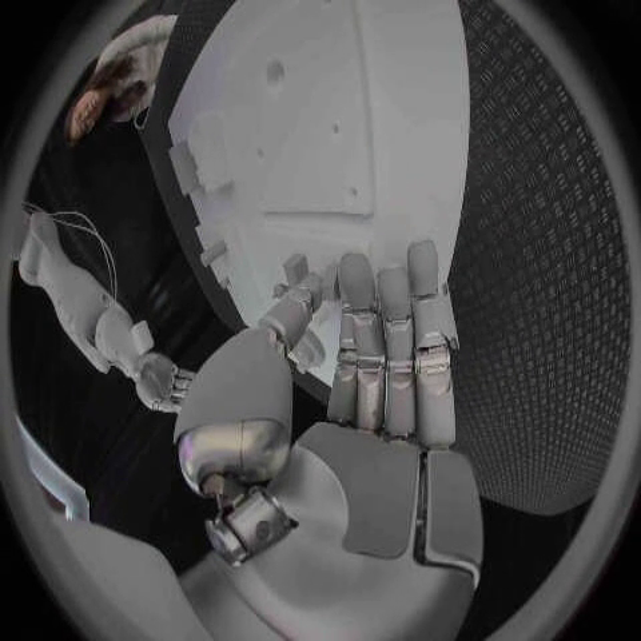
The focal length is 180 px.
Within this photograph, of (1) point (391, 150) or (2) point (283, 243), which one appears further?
(2) point (283, 243)

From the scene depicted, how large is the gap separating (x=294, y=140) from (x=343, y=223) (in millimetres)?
58

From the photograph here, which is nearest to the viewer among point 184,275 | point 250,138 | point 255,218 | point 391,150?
point 391,150

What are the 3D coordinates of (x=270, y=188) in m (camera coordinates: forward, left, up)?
(0.132, 0.043, 0.088)

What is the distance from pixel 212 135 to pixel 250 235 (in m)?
0.10

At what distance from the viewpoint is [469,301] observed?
0.10 m

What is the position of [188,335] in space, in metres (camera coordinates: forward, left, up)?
(1.091, 0.957, -0.084)

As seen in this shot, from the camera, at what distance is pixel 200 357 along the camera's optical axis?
1049mm

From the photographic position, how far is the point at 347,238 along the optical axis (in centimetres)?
11.9

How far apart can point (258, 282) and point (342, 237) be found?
16.0 cm

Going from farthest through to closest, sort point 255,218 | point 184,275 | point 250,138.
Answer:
point 184,275 > point 255,218 > point 250,138

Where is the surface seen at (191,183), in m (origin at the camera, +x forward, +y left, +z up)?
(0.181, 0.177, 0.149)

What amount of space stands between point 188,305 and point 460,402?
1383 mm

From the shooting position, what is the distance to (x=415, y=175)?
3.10 inches

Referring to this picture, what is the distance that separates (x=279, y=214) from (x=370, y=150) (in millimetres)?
97

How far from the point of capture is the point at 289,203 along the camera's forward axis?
12.9 cm

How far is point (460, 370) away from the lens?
13.1 cm

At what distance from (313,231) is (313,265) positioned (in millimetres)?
23

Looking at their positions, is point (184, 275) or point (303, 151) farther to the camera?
point (184, 275)

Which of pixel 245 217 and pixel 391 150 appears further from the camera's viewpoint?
pixel 245 217

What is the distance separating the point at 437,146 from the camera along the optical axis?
64 mm

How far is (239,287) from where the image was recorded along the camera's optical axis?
0.29m

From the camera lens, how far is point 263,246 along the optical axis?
188mm
